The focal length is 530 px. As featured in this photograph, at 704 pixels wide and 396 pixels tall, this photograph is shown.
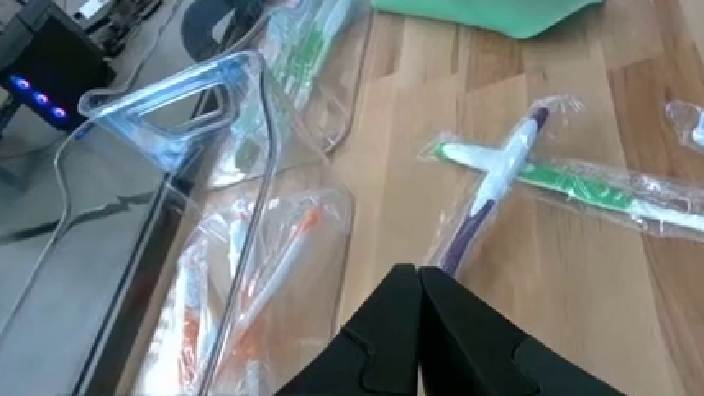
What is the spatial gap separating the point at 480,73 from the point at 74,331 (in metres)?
2.036

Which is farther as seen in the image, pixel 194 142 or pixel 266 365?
pixel 194 142

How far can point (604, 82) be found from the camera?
0.928 ft

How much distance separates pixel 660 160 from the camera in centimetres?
24.0

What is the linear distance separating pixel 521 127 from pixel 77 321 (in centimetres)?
209.4

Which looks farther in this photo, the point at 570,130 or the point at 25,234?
the point at 25,234

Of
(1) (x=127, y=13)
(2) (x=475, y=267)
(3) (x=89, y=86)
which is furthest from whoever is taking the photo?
(1) (x=127, y=13)

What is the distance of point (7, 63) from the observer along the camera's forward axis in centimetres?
287.6

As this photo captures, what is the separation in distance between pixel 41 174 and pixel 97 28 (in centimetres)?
121.2

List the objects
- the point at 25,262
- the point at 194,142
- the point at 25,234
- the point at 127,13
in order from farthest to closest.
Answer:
the point at 127,13 > the point at 25,234 > the point at 25,262 > the point at 194,142

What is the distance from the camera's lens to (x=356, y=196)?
1.096 feet

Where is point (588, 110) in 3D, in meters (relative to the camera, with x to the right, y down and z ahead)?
(0.126, -0.046, 0.278)

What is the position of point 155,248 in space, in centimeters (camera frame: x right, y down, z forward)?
(-14.4, 3.8, 39.4)

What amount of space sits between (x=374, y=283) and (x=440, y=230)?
0.045 metres

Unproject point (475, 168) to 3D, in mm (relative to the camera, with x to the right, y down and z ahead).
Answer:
(69, -16, 294)

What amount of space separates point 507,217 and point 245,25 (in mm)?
397

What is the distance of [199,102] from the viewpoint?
0.341 m

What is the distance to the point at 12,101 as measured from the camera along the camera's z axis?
3116mm

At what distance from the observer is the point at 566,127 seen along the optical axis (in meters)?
0.279

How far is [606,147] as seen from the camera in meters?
0.259

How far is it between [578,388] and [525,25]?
31.1 cm

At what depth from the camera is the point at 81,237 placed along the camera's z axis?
2.365 metres

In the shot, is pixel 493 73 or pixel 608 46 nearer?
pixel 608 46
